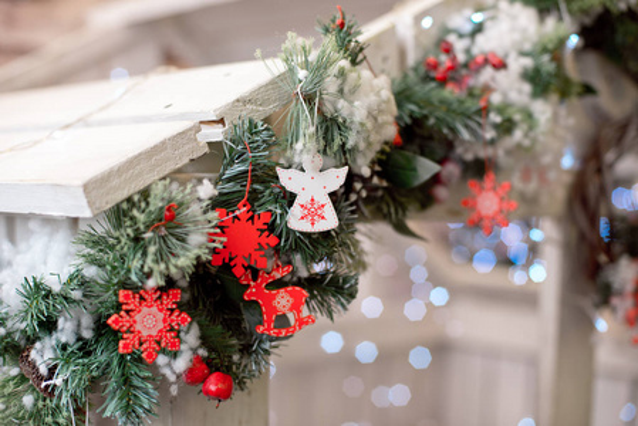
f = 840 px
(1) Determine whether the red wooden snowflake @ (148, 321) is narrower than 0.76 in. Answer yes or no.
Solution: no
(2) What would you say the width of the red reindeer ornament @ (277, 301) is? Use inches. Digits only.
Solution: 2
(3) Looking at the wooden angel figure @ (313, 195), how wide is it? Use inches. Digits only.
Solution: 2
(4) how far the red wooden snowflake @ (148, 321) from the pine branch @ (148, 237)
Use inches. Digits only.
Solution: 2
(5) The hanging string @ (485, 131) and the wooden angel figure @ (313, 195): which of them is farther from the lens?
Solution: hanging string
